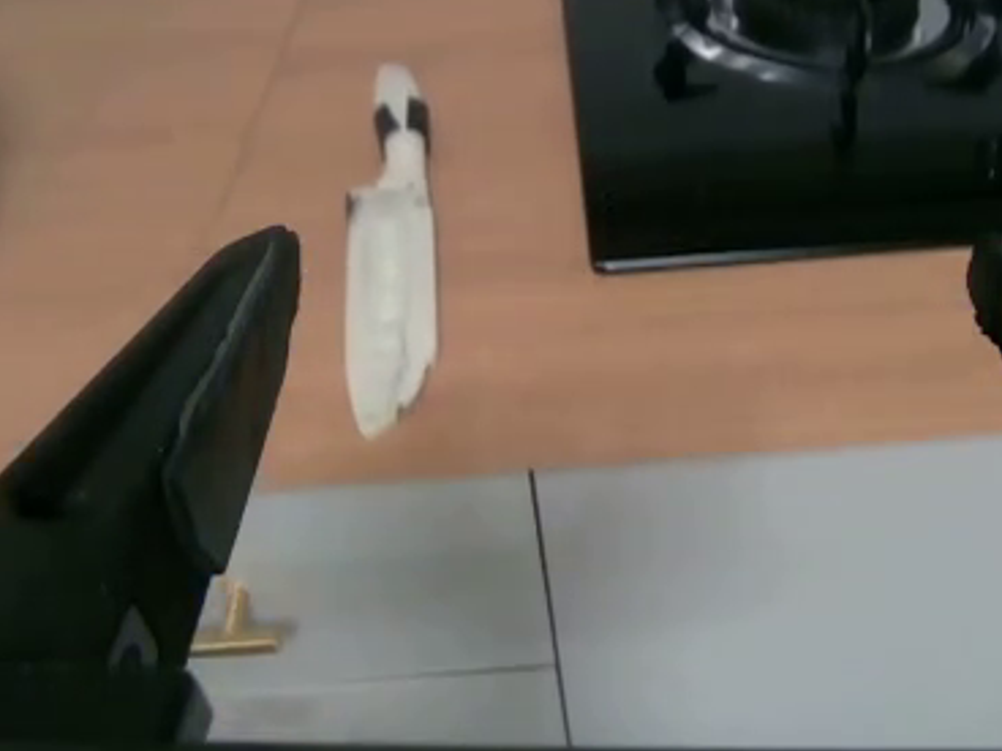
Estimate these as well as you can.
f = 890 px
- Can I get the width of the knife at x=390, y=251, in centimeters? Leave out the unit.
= 4.2
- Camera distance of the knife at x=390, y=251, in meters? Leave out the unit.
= 0.434
